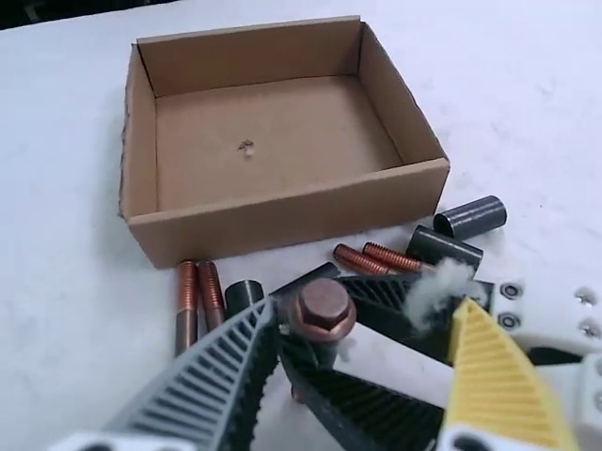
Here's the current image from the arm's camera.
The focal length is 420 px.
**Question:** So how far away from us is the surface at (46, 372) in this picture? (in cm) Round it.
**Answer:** around 20 cm

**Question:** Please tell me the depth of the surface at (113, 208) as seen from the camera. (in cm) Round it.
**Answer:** around 24 cm

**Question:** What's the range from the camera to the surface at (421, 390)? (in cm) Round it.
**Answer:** around 19 cm

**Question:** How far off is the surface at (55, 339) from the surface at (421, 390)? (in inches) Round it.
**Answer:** around 7 in

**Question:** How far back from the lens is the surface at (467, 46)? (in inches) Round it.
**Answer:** around 12 in

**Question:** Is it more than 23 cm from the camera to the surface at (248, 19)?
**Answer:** yes

